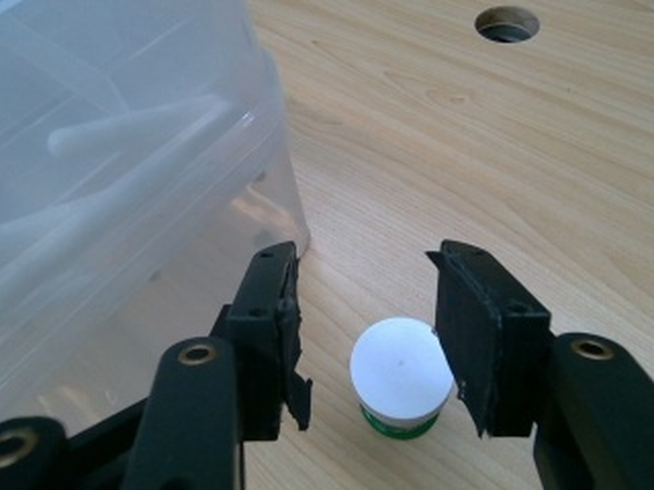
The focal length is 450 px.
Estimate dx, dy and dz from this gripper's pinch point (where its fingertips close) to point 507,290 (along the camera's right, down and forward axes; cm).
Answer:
(2.2, 0.2, -3.4)

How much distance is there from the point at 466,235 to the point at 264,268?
0.618ft

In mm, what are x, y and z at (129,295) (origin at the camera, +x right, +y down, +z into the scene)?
(-70, 18, 158)

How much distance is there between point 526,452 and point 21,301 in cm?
20.5

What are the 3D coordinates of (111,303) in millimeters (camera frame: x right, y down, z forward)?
(-75, 20, 154)

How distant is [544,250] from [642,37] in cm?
21.2

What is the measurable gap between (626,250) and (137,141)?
0.248 m

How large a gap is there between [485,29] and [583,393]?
379 mm

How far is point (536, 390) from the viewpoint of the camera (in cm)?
7.4

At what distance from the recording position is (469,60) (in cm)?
33.7

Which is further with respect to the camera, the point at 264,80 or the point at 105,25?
the point at 264,80

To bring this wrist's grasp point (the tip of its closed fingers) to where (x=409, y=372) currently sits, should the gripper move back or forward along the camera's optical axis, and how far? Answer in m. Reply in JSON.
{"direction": "forward", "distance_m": 0.055}

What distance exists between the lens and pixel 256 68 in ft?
0.551

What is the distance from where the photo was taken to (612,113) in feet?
0.960

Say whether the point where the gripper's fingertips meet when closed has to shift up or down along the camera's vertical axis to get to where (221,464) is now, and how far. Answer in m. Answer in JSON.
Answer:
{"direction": "down", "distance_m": 0.018}

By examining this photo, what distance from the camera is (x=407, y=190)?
279 mm

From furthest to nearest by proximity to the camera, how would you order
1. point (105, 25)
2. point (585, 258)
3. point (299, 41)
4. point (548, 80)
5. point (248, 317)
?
point (299, 41), point (548, 80), point (585, 258), point (105, 25), point (248, 317)

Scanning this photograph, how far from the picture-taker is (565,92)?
12.10 inches

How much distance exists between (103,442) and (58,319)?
0.312 feet

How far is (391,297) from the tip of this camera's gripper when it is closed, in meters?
0.135

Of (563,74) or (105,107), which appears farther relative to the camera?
(563,74)

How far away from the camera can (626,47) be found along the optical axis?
32.3 cm

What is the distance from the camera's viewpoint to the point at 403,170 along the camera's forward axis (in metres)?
0.288

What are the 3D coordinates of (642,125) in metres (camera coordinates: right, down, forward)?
(0.205, -0.078, 0.284)

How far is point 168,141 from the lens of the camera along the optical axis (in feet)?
0.498

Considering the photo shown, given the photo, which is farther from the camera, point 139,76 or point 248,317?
point 139,76

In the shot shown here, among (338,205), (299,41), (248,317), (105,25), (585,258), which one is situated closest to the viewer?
(248,317)
